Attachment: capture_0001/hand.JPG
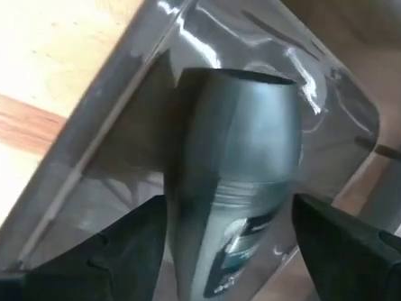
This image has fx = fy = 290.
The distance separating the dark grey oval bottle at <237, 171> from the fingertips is 1.2 inches.
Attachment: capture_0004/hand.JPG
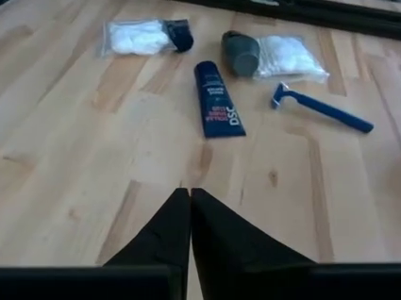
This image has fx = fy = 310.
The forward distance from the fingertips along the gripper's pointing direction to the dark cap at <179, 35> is 14.1 inches.
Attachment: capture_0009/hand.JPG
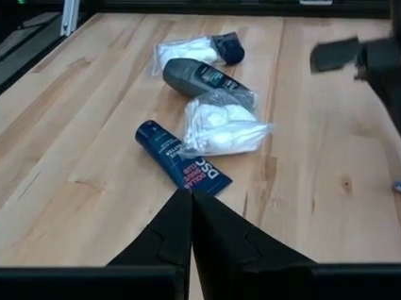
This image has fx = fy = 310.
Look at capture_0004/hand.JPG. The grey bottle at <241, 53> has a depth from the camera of 14.7 inches.
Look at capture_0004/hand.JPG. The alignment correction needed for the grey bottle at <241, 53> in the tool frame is 3.1 inches to the right and 1.4 inches up.
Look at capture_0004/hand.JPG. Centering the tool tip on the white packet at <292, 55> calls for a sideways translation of 6.1 inches to the right.
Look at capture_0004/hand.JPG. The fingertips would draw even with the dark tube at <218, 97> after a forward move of 9.6 inches.
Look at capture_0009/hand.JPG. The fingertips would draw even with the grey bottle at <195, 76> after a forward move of 10.6 inches.
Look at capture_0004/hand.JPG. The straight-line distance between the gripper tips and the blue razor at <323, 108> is 12.0 inches.
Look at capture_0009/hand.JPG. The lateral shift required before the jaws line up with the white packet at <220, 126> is 1.6 inches to the right.
